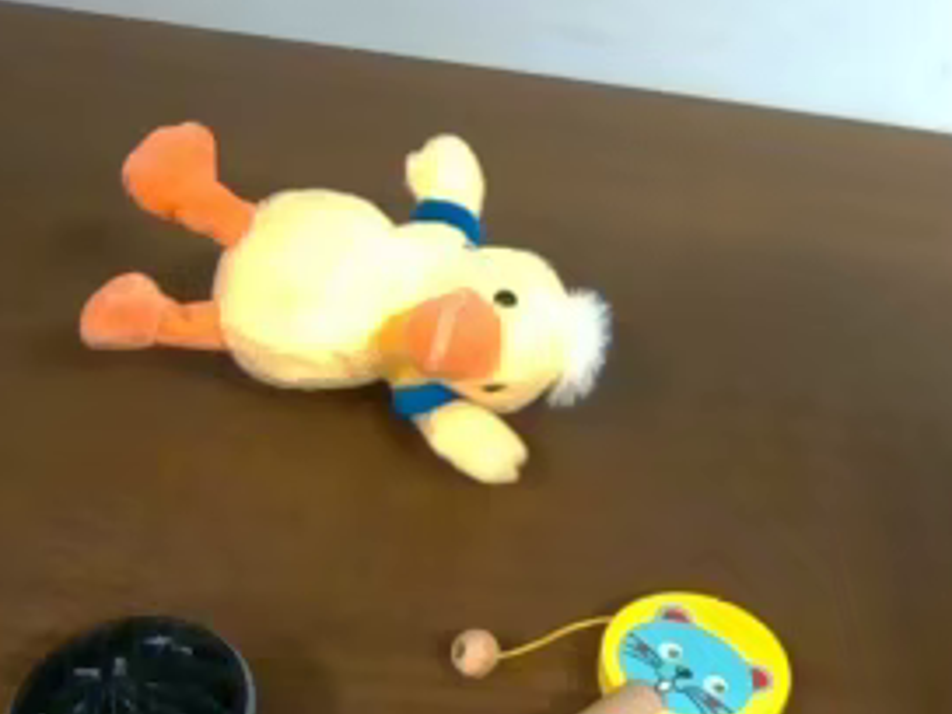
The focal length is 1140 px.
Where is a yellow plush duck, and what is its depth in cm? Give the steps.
Location: (362, 302)
Edge pixels: (129, 192), (603, 356)
Span in the image = √((603 - 129)² + (356 - 192)²) = 502 px
True span ≈ 15.3 cm
Distance = focal length · true span / span in the image = 1140 · 15.3 / 502 = 34.7 cm
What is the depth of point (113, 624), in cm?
26.1
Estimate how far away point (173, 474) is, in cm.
33.4
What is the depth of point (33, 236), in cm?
42.2
